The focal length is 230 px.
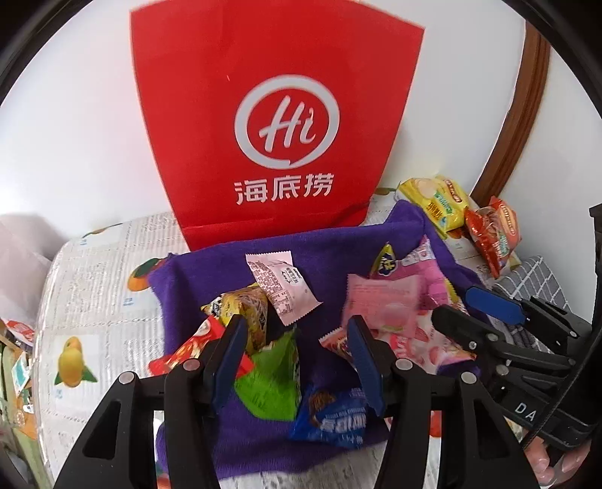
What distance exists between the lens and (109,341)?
0.593ft

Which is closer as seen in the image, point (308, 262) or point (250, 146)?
point (250, 146)

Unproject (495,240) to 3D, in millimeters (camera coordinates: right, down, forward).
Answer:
(327, -35, 275)

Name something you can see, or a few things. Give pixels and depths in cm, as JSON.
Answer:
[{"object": "pale pink wafer packet", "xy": [284, 288], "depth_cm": 21.6}, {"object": "red paper carrier bag", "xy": [277, 124], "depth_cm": 15.6}, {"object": "newsprint-patterned table cover", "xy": [102, 301], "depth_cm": 20.8}, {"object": "purple towel", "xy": [327, 245], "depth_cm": 25.7}]

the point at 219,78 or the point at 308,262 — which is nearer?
the point at 219,78

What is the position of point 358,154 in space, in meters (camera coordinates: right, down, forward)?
(0.058, -0.102, 0.197)

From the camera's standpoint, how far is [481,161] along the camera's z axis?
40.9 centimetres

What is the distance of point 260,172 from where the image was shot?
0.189 meters

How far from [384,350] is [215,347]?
0.070 m

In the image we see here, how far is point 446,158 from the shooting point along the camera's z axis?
0.382 metres

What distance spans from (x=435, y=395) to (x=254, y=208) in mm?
210

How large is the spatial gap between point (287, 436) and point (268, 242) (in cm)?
18.8

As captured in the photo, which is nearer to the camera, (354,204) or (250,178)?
(250,178)

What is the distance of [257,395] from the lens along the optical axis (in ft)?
0.482

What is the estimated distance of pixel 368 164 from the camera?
0.212 metres

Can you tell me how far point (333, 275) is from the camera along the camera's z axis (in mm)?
255

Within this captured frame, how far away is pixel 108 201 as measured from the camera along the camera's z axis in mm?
256

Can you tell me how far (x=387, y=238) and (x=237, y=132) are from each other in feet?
0.692
